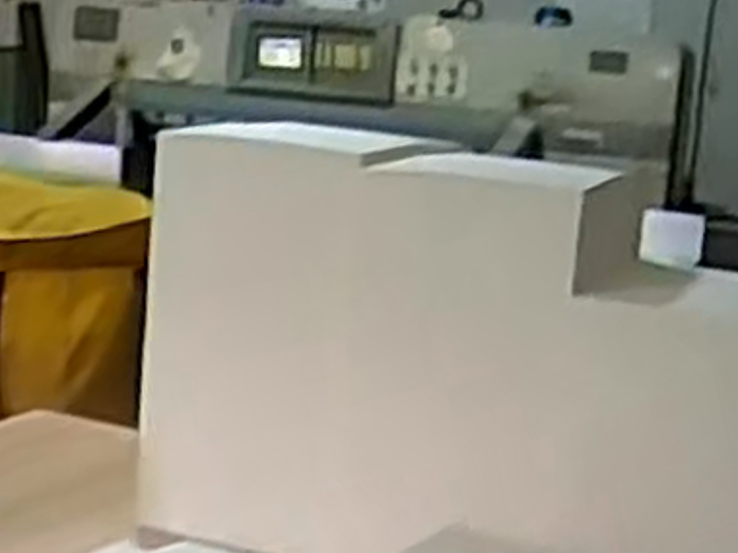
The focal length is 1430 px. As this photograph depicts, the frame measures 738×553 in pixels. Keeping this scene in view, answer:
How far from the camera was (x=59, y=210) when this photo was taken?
2.908m

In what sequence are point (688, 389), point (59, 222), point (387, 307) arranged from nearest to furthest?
point (688, 389) < point (387, 307) < point (59, 222)

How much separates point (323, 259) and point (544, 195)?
0.907 ft

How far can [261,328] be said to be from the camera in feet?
5.373

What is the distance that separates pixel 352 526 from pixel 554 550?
0.241m

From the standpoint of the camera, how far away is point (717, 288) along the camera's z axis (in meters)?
1.387

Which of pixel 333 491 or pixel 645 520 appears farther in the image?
pixel 333 491

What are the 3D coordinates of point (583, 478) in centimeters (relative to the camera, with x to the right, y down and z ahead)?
(22.6, 21.3, 150.3)

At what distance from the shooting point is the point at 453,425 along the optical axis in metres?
1.570

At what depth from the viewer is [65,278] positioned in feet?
8.671

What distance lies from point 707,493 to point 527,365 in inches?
8.95

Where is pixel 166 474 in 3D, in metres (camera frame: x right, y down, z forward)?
(-0.238, 0.232, 1.679)

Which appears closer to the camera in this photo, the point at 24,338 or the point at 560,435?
the point at 560,435

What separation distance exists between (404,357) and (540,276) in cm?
19.3

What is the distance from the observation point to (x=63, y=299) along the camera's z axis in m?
2.649

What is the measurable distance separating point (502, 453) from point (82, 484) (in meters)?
0.578

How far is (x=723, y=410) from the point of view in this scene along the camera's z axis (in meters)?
1.415

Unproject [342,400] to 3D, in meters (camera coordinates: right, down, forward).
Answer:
(-0.030, 0.141, 1.623)

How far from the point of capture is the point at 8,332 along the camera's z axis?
2.607m

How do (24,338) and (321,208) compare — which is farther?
(24,338)

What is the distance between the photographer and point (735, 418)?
1.413m

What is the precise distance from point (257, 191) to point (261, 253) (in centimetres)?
7.1

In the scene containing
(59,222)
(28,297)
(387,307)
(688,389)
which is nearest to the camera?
(688,389)
